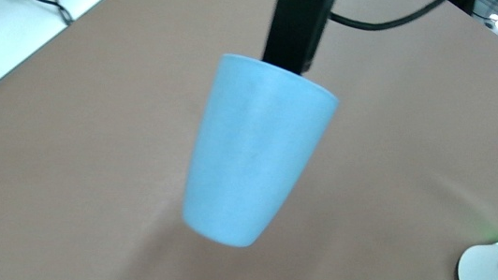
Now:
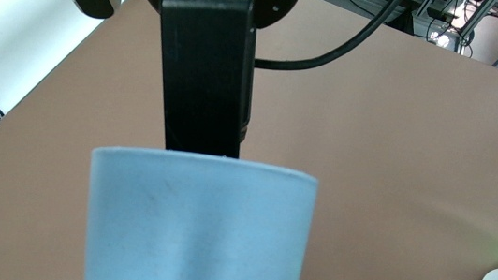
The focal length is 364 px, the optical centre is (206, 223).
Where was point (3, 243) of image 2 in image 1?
[63, 139]
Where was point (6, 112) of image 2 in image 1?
[75, 18]
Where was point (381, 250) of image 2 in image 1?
[386, 210]
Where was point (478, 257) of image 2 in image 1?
[467, 233]
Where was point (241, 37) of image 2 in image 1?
moved
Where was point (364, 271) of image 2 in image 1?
[367, 224]
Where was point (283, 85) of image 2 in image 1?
[332, 43]
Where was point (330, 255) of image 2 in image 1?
[341, 205]
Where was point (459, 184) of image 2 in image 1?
[469, 167]
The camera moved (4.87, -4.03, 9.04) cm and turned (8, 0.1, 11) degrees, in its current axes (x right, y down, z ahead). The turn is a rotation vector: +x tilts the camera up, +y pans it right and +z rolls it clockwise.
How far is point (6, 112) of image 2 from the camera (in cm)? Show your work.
Same point in image 1: (75, 18)
Lens distortion: small
Corrected for the turn = (75, 18) rotated by (-8, -0.1, -11) degrees = (52, 106)
Parallax in x = 52 - 6 = 46 px
Pixels from centre = 52 - 206 = -154 px
Depth = (focal length * move right - pixels from centre * move ahead) / parallax = (364 * 4.87 - (-154) * 9.04) / 46 = (1772.68 - (-1392.16)) / 46 = 3164.84 / 46 = 68.8 cm
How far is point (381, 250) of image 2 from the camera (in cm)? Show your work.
Same point in image 1: (386, 210)
Lens distortion: small
Corrected for the turn = (386, 210) rotated by (-8, -0.1, -11) degrees = (384, 227)
Parallax in y = 227 - 250 = -23 px
Pixels from centre = 227 - 223 = 4 px
Depth = (focal length * move down - pixels from centre * move ahead) / parallax = (364 * (-4.03) - 4 * 9.04) / (-23) = (-1466.92 - 36.16) / (-23) = -1503.08 / (-23) = 65.4 cm
